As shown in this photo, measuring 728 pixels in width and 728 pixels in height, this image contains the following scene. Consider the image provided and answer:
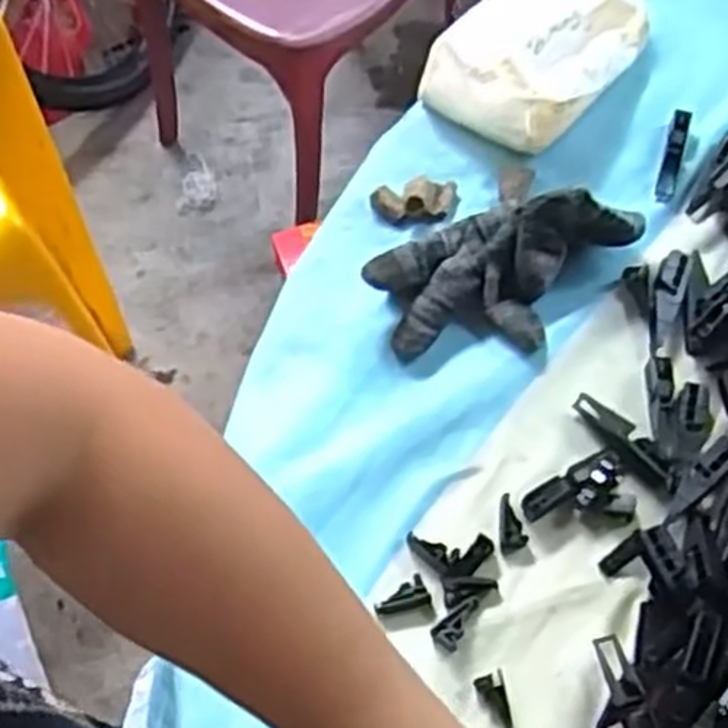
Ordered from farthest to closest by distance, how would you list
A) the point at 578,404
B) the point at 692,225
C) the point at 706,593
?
1. the point at 692,225
2. the point at 578,404
3. the point at 706,593

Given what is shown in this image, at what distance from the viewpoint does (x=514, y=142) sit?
0.657 m

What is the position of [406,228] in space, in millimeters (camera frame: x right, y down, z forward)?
(27, -84, 645)

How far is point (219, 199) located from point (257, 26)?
45.7 centimetres

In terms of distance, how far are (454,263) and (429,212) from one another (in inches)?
2.13

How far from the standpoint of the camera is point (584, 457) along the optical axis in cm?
56.6

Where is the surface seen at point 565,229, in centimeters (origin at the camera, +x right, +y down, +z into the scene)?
(11.9, -7.8, 60.1)

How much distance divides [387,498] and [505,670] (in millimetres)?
113

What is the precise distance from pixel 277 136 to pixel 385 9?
1.781 ft

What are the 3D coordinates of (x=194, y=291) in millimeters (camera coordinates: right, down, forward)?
(-273, -116, 1694)

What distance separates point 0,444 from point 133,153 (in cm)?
163.8

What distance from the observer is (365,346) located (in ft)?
2.001

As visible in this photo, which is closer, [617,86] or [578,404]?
[578,404]

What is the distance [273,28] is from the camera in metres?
1.345

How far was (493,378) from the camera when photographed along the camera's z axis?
0.593 meters

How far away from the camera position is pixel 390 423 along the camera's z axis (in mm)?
584

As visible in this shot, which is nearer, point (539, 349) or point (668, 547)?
point (668, 547)

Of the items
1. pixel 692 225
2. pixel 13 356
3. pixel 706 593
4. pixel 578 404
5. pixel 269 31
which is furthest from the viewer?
pixel 269 31

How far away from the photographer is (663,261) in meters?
0.624

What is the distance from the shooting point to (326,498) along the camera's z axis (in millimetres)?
560

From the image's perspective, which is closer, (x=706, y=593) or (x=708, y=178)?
(x=706, y=593)

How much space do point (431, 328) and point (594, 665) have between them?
21.4cm

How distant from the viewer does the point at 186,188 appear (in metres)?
1.774
